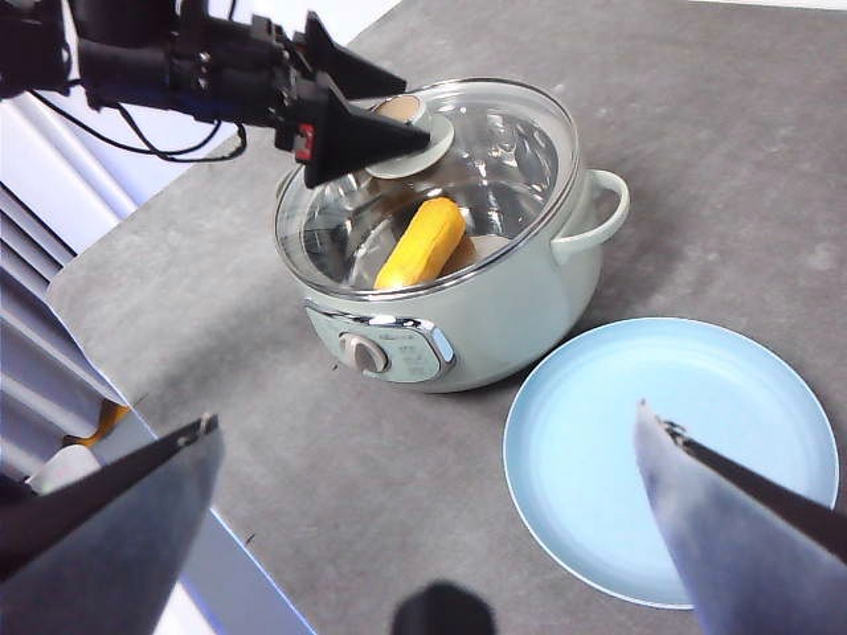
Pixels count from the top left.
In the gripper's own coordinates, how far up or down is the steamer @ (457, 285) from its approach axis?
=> The gripper should go 4.7 cm down.
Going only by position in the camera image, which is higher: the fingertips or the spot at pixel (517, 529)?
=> In the camera image, the fingertips appear higher than the spot at pixel (517, 529).
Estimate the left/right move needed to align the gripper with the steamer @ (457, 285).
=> From here, 1.6 cm to the right.
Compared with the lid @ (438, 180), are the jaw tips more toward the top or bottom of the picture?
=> The jaw tips are nearer the bottom of the picture than the lid @ (438, 180).
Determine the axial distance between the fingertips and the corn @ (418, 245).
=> Looks like 35.9 cm.
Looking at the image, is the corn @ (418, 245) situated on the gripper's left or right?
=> Pretty sure it's left.
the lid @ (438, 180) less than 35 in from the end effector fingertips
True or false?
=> True
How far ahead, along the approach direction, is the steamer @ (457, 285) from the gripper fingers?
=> Roughly 24.7 cm.
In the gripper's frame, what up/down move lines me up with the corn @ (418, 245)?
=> The gripper should go 5.0 cm down.
